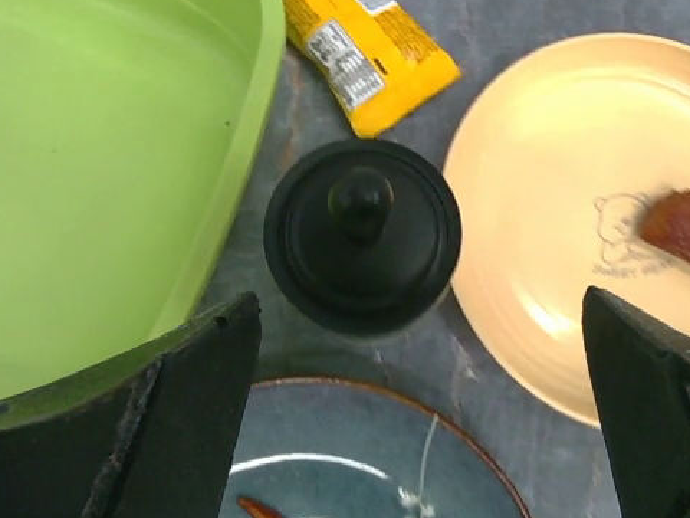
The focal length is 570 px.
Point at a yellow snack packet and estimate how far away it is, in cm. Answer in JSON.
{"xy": [383, 66], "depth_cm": 28.6}
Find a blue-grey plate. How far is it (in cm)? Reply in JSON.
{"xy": [388, 492], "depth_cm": 24.8}
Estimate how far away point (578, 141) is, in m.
0.299
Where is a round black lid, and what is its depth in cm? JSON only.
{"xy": [364, 222], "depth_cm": 15.0}
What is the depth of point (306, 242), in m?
0.170
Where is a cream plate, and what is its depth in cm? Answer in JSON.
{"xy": [600, 124], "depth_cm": 30.2}
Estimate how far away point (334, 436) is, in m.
0.248
